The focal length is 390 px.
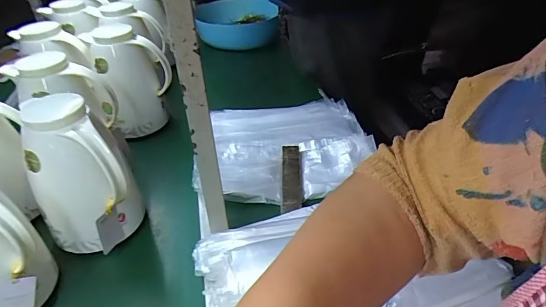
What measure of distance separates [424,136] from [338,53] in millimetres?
1107

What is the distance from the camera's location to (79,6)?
1.112m

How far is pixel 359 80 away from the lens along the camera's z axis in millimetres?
1575

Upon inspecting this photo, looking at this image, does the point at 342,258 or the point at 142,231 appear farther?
the point at 142,231

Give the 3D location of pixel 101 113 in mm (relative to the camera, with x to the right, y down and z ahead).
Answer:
(-407, -96, 921)

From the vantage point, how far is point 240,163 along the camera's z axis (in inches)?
31.67

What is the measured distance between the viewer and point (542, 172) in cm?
22.3

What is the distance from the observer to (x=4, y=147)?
2.245ft

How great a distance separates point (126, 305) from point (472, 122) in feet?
1.891

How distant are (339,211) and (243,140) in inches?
25.60

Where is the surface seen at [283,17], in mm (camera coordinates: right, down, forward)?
(34, -419, 1191)

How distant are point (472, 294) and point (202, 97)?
16.71 inches

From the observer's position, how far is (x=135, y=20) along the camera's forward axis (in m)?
1.046

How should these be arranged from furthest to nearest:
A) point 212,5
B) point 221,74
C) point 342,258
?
point 212,5
point 221,74
point 342,258

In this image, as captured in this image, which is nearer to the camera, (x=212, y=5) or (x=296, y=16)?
(x=296, y=16)

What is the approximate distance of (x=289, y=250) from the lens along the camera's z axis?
0.865 feet

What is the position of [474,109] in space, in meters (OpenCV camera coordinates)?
(0.142, -0.031, 0.273)

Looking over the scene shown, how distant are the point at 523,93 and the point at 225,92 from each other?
110.4 cm

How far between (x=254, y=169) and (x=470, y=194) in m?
0.559

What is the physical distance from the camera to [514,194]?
0.246 metres

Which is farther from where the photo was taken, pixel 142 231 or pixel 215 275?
pixel 142 231

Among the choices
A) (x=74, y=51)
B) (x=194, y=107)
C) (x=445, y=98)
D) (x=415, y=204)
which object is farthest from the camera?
(x=445, y=98)

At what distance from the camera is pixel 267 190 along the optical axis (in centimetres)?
77.0
